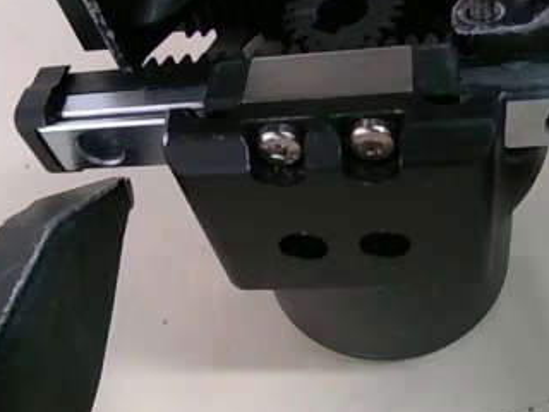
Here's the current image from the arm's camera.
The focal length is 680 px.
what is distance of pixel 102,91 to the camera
approx. 8.8 centimeters

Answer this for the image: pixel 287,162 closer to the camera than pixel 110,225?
yes

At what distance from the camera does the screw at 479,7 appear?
approx. 7.3 centimeters

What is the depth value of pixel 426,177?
approx. 6.9 centimeters

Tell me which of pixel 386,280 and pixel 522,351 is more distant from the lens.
pixel 522,351

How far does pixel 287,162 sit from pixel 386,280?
approx. 2.3 centimeters

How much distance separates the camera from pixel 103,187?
approx. 9.6 centimeters

